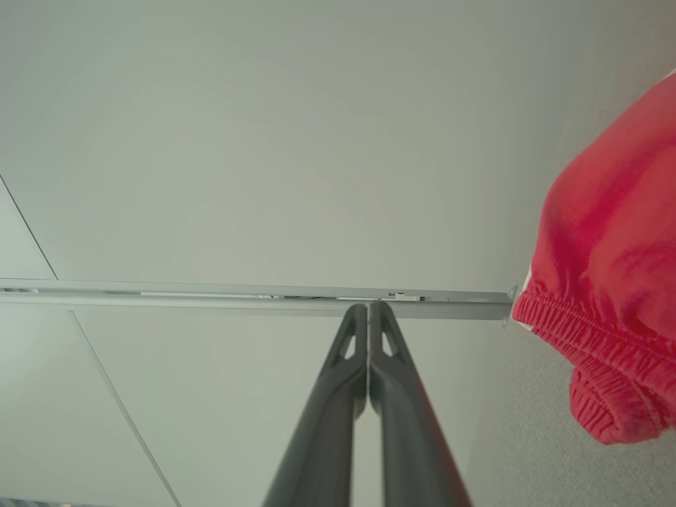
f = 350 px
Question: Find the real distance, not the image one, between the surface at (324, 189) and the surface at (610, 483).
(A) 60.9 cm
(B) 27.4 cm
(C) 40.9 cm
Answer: A

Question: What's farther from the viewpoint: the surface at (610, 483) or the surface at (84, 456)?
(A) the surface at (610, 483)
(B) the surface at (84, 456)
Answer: B

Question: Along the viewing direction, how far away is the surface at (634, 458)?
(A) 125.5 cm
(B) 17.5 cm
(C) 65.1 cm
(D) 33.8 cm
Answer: B

